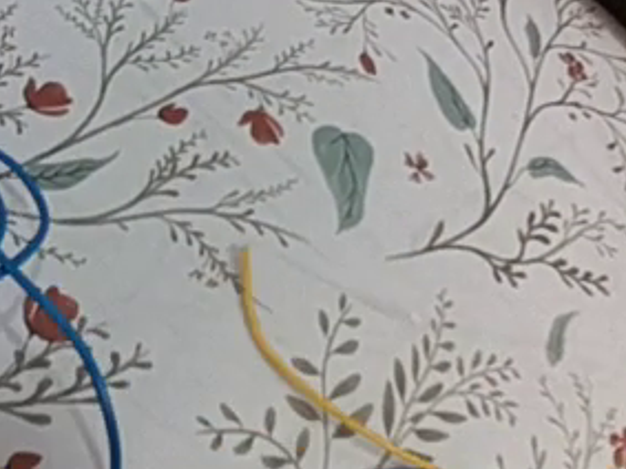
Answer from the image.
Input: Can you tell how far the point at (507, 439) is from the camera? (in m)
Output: 0.181m
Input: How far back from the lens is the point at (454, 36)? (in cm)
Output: 26.1cm
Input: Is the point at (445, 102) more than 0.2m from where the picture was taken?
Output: Yes
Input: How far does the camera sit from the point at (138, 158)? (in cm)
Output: 16.7cm
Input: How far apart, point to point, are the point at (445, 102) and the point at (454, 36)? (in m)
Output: 0.039m
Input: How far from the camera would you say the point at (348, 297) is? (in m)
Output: 0.178m
